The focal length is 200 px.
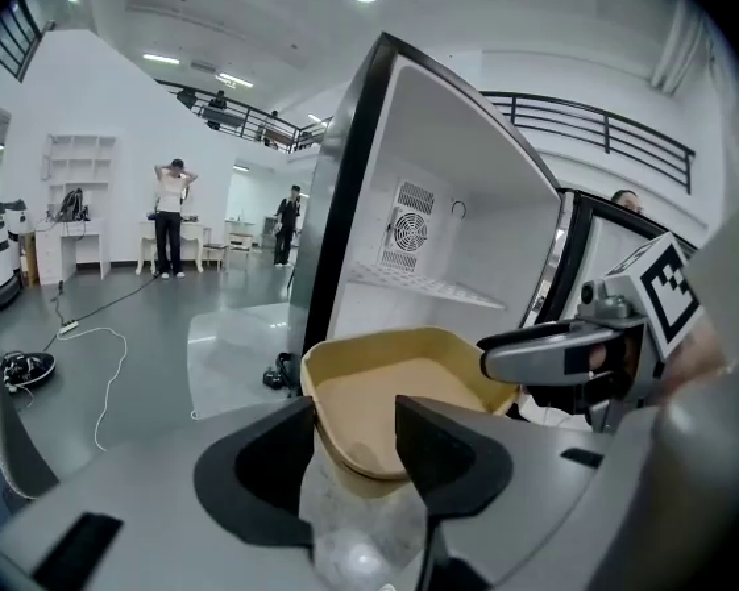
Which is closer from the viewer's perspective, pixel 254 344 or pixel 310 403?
pixel 310 403

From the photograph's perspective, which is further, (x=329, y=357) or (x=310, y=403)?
(x=329, y=357)

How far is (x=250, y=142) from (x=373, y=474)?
17.845 ft

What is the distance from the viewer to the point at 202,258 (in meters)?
2.610

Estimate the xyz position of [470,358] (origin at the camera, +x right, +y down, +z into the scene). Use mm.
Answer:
(87, 53, 157)

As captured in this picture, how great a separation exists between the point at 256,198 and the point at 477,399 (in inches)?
215.51

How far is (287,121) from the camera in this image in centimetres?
391.4

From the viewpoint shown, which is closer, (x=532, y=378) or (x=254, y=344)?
(x=532, y=378)

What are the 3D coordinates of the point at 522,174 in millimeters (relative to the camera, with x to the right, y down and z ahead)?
(252, -197, 256)

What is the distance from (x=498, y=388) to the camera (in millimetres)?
159

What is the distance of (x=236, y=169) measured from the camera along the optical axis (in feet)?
11.826

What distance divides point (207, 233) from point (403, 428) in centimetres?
373.4

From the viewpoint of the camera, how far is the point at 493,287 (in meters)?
0.405

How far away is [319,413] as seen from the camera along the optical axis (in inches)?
3.71

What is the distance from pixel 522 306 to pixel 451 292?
0.171 m

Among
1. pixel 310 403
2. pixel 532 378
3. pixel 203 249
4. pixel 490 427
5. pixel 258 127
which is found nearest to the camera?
pixel 490 427

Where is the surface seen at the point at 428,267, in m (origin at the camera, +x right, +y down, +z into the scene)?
(0.143, -0.067, 0.471)

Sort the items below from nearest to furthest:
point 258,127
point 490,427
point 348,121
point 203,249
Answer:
point 490,427, point 348,121, point 203,249, point 258,127

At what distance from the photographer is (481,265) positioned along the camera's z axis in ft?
1.434

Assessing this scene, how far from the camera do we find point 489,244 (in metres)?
0.422

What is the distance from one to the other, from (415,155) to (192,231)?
3.268 meters

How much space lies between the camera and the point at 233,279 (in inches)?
102.55

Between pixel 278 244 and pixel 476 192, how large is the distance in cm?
398.1
